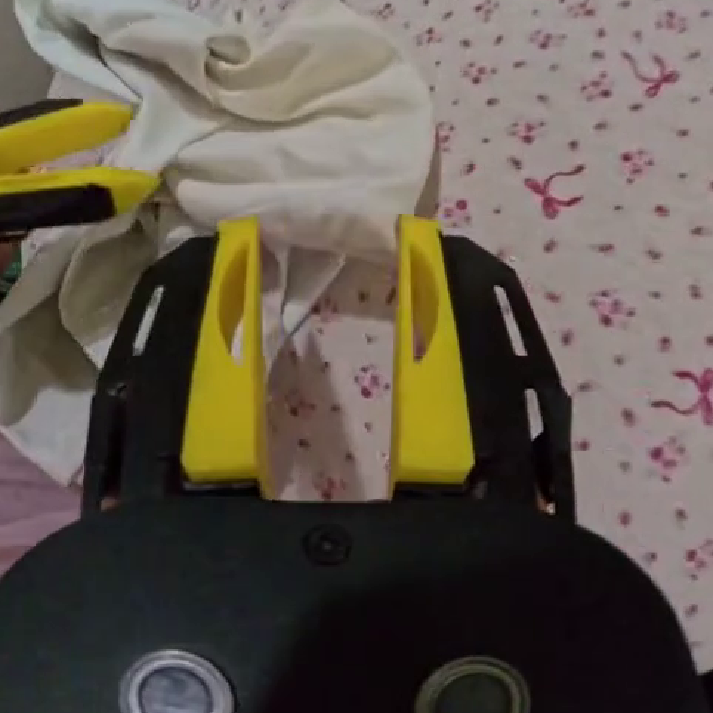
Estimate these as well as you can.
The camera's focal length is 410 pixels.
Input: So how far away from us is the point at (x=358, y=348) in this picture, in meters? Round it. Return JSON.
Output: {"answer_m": 0.27}
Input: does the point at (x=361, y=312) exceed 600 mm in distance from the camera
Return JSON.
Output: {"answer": false}
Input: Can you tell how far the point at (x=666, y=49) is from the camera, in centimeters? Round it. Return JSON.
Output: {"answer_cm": 18}
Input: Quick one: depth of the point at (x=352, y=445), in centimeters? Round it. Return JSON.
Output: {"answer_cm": 27}
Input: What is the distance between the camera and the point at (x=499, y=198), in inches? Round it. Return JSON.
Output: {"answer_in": 9}
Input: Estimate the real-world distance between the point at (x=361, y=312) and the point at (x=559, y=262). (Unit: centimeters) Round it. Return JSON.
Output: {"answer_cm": 12}
